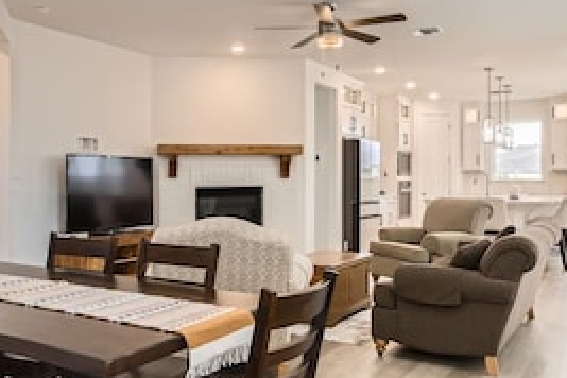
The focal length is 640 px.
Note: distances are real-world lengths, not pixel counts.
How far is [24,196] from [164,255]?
366cm

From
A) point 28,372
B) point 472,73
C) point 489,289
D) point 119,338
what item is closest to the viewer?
point 119,338

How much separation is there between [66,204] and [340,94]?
4410 millimetres

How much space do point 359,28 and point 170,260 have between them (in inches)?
165

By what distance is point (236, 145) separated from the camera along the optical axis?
7.85 meters

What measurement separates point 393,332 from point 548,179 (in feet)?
28.1

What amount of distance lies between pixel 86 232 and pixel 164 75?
235 cm

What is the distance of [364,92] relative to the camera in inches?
413

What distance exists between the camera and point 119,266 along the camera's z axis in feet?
19.7

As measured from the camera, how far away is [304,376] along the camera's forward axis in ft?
6.62

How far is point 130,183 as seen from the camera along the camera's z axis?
22.6 feet

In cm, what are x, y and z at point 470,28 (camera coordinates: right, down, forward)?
(176, -156, 650)

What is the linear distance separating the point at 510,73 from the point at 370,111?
230 centimetres

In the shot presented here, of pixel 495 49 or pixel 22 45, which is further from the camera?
pixel 495 49

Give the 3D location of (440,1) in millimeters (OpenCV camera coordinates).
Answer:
(1252, -1546, 5461)

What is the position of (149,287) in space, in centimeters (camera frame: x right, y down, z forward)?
(-56, 41, 262)

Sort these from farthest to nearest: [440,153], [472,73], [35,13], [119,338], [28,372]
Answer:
1. [440,153]
2. [472,73]
3. [35,13]
4. [28,372]
5. [119,338]

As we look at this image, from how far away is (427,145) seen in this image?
12763mm

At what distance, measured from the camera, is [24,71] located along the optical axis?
590cm

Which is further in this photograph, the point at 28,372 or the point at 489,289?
the point at 489,289

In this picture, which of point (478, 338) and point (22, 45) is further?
point (22, 45)

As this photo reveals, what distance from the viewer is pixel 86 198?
20.6 feet

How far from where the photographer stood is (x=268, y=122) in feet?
26.4
